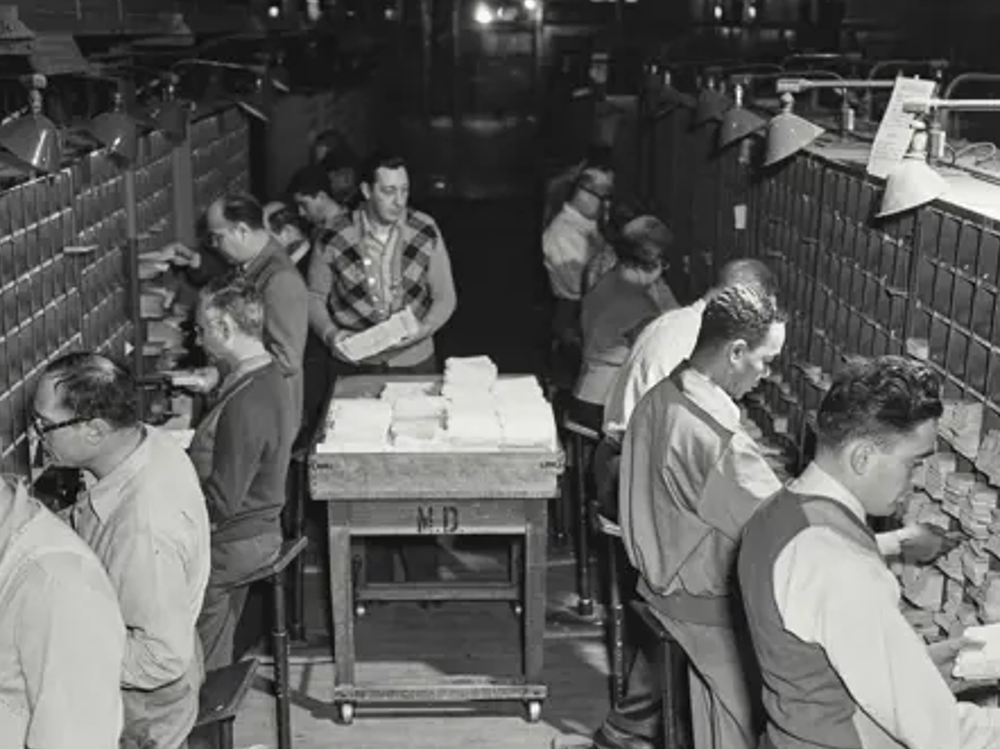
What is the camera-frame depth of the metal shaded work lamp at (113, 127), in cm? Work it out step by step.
Opposite edges: (111, 98), (135, 157)
True size parallel to the image plane ≈ 29.0 cm
Size in the image = sqrt((135 - 111)^2 + (157 - 98)^2) = 64 px
Focal length ≈ 1610 px
Distance = focal length * true size / size in the image = 1610 * 29.0 / 64 = 729.5 cm
